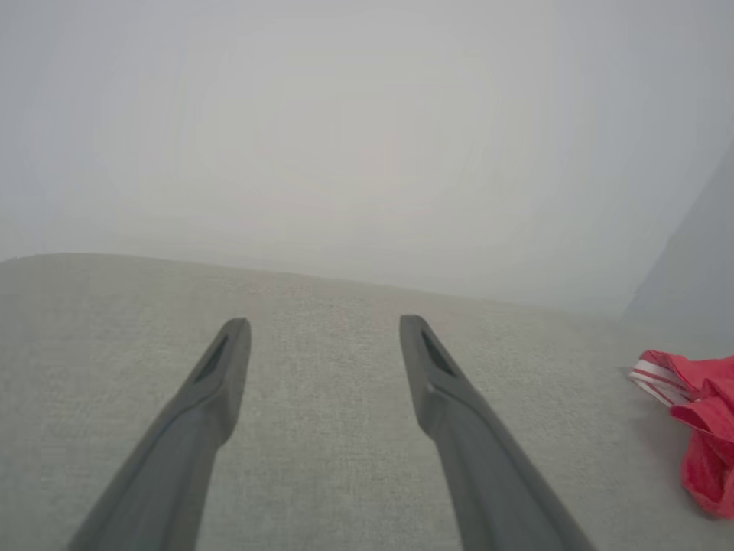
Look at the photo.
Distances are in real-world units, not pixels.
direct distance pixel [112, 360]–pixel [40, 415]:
5.2 centimeters
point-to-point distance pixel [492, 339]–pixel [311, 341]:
15.4 centimeters
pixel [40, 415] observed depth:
20.0 centimeters
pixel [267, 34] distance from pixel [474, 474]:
48.6 centimeters
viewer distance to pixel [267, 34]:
41.3 centimeters
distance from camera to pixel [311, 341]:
29.1 centimeters
